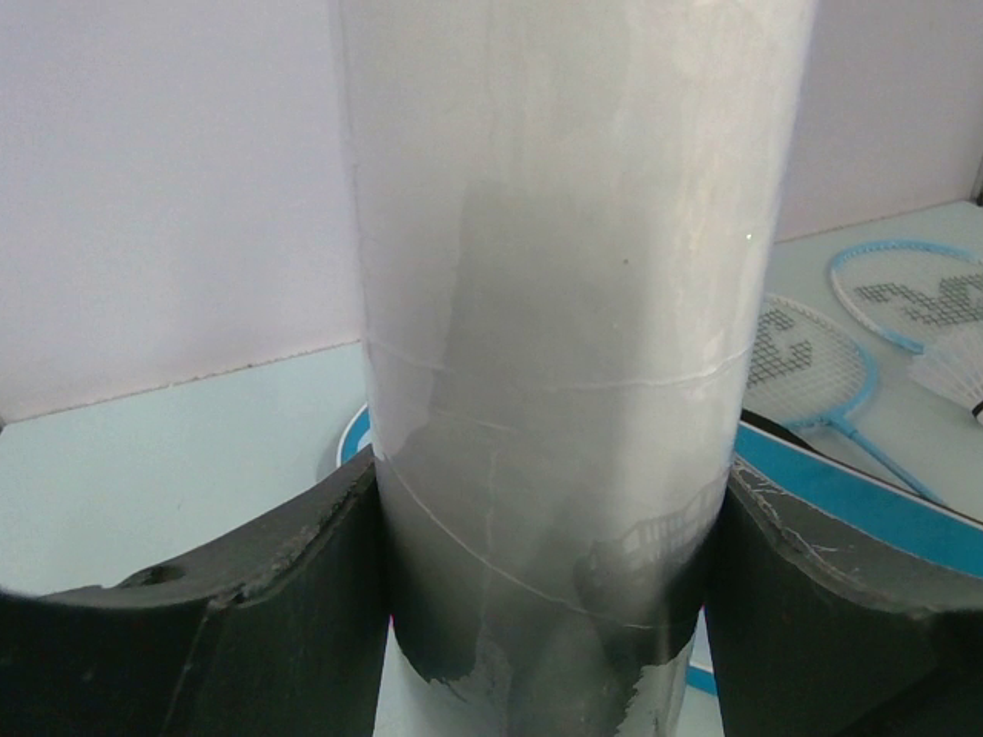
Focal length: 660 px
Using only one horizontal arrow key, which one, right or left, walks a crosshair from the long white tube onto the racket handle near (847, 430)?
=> right
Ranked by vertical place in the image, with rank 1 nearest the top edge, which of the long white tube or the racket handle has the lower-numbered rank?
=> the long white tube
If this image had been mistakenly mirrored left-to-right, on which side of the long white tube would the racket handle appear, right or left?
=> left
